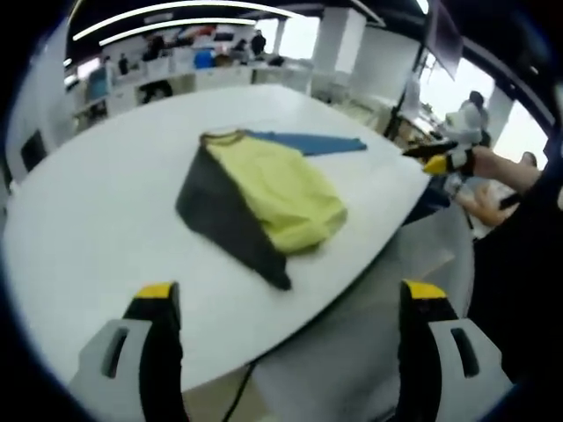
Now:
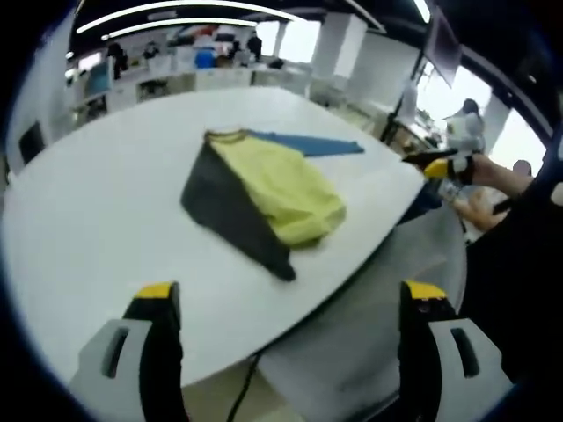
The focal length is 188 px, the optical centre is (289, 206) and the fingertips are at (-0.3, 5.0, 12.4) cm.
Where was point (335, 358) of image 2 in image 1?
[332, 368]
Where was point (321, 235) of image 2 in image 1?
[319, 241]
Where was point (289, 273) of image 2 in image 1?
[285, 282]
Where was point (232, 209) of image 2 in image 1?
[227, 215]
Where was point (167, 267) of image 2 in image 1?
[162, 272]
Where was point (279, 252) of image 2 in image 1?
[275, 261]
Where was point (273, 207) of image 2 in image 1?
[269, 212]
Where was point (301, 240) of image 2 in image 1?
[298, 247]
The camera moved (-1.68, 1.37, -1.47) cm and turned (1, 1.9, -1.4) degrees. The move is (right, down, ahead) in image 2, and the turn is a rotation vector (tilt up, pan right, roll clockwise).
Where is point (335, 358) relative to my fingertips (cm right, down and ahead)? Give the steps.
Match in image 1: (332, 368)
Lens distortion: too large to triangulate
Estimated depth ≈ 18.4 cm
Right of the camera ≈ 6.3 cm
Down from the camera ≈ 20.5 cm
Offset = (right, down, depth) - fingertips = (6.3, 20.5, 18.4) - (-0.3, 5.0, 12.4) = (6.6, 15.5, 6.0) cm
Would the fingertips close on that exact spot? no
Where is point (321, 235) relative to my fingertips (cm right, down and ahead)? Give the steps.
Match in image 1: (319, 241)
Lens distortion: small
Without the rotation = (319, 241) rotated by (-1, -1.9, 1.4) degrees = (312, 245)
Parallax in y = 245 - 235 = 10 px
Pixels from centre = 245 - 206 = 39 px
Depth = (focal length · move down - pixels from centre · move ahead) / parallax = (188 · 1.37 - 39 · (-1.47)) / 10 = (257.56 - (-57.33)) / 10 = 314.89 / 10 = 31.5 cm
Right of the camera ≈ 5.6 cm
Down from the camera ≈ 5.0 cm
Offset = (right, down, depth) - fingertips = (5.6, 5.0, 31.5) - (-0.3, 5.0, 12.4) = (5.9, 0.0, 19.1) cm
Would the fingertips close on that exact spot? no
